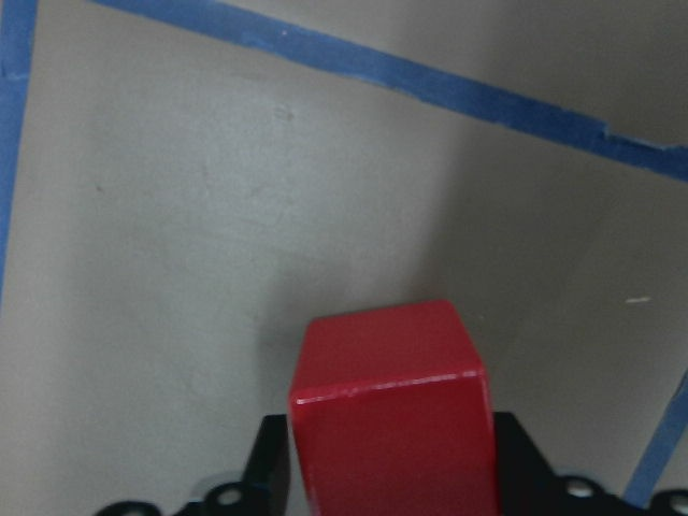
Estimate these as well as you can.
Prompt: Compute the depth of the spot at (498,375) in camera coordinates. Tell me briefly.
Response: Around 17.3 cm.

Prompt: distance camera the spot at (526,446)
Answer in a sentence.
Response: I'd estimate 12.8 cm.

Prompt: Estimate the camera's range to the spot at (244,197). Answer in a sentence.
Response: The spot at (244,197) sits about 15.8 cm away.

